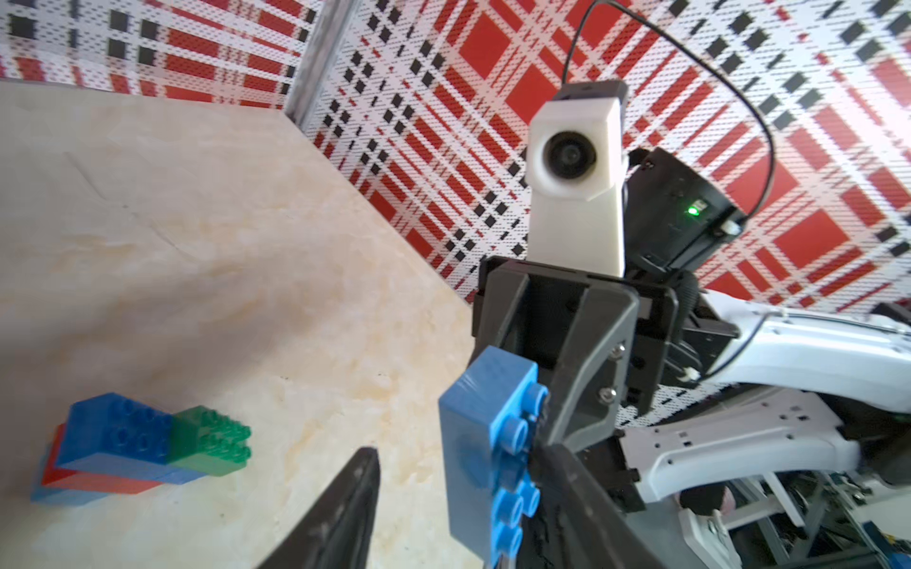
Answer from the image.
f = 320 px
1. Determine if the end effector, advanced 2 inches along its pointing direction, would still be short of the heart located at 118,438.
Yes
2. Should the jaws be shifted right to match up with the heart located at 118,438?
No
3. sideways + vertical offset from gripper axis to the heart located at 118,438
Left by 7.6 inches and down by 2.7 inches
